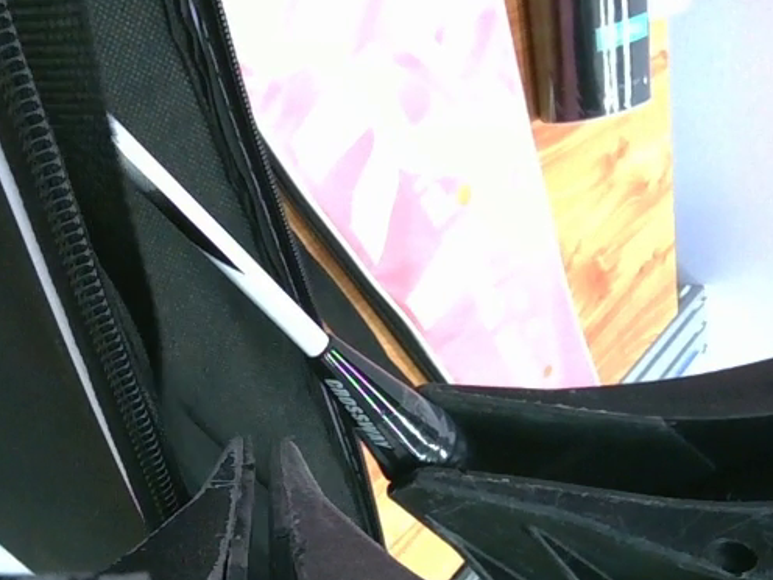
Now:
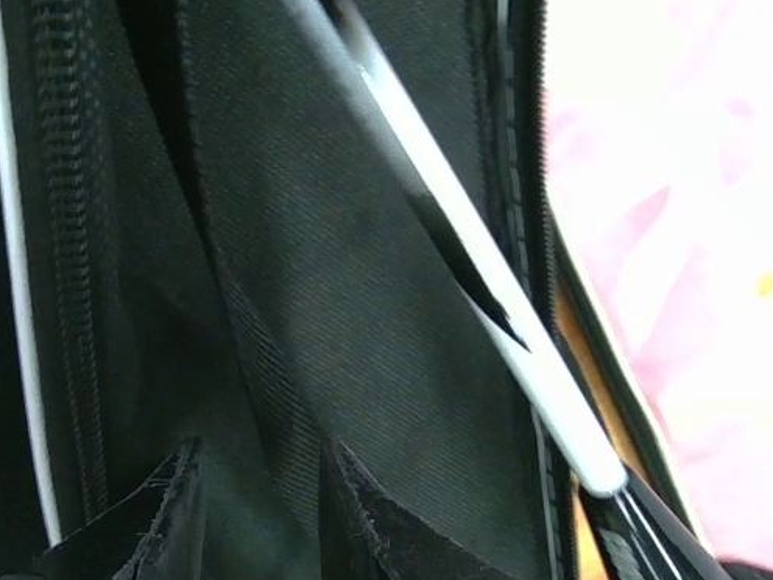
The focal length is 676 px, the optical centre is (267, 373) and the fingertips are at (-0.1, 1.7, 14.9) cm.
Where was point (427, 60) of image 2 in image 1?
[146, 67]
